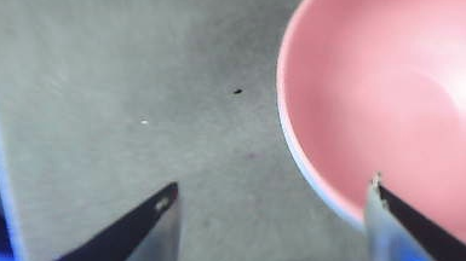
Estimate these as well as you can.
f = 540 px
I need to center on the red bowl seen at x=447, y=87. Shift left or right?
right
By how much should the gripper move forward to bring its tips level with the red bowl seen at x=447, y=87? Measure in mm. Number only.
196
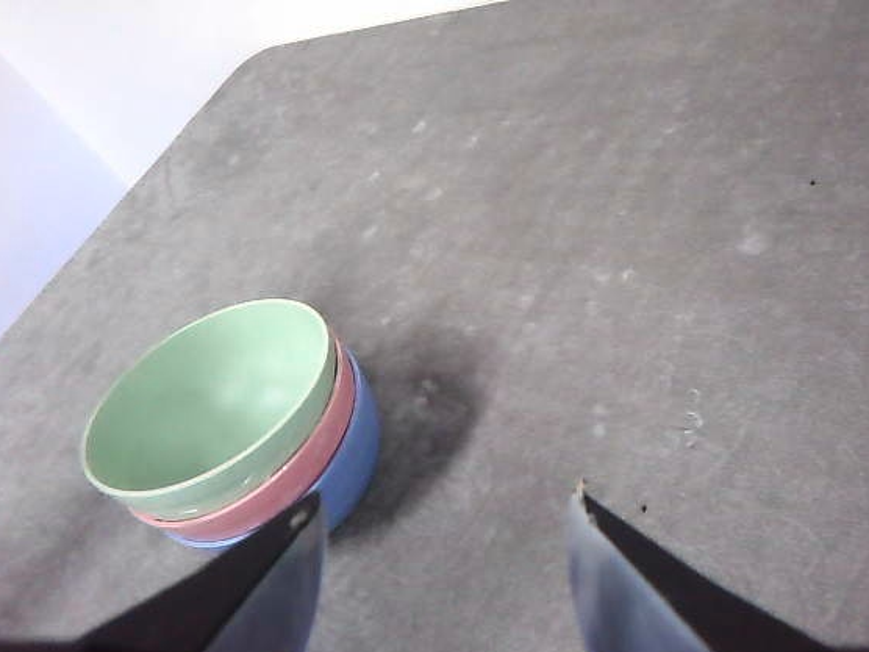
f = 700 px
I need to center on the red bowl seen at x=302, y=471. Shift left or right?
left
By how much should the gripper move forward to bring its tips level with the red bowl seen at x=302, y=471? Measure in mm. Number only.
206
